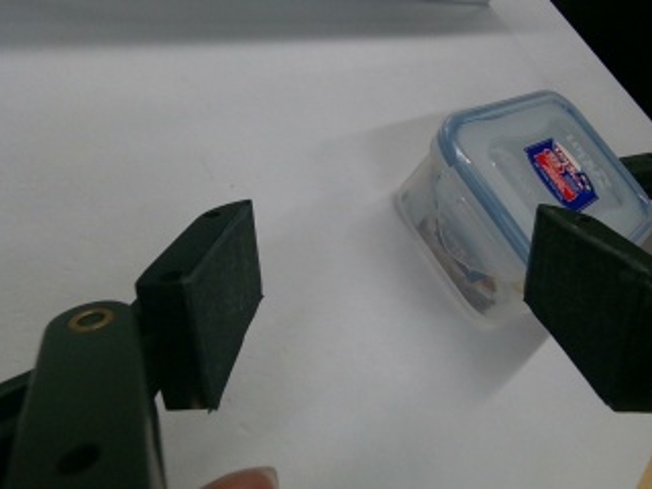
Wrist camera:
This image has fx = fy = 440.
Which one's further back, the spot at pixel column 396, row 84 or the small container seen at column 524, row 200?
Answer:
spot at pixel column 396, row 84
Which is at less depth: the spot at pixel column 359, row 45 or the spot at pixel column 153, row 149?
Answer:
spot at pixel column 153, row 149
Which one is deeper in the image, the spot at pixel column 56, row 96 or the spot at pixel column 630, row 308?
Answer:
spot at pixel column 56, row 96
